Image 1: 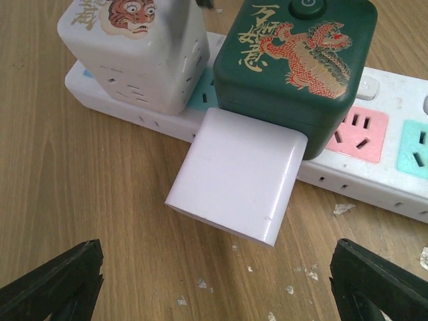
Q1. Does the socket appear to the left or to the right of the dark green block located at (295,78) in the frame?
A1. Right

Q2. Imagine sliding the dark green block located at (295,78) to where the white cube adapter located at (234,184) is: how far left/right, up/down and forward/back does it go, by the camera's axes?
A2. 0.8 inches left, then 1.6 inches down, then 0.5 inches forward

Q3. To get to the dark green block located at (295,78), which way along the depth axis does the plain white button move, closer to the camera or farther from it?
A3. Closer

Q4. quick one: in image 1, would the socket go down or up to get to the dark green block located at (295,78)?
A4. Up

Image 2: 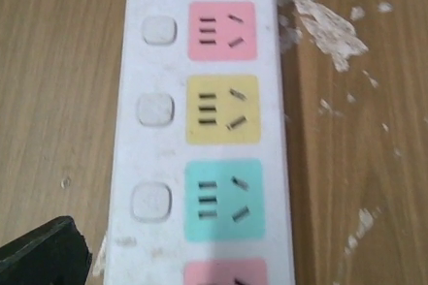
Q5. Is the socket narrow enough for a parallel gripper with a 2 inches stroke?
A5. Yes

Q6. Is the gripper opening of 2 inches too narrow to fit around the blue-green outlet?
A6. No

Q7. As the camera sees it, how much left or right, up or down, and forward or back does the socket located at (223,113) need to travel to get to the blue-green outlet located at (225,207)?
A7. 0.1 inches right, then 1.6 inches down, then 0.5 inches back

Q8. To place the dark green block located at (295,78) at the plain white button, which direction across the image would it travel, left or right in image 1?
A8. Right

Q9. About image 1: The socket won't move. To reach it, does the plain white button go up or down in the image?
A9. Down

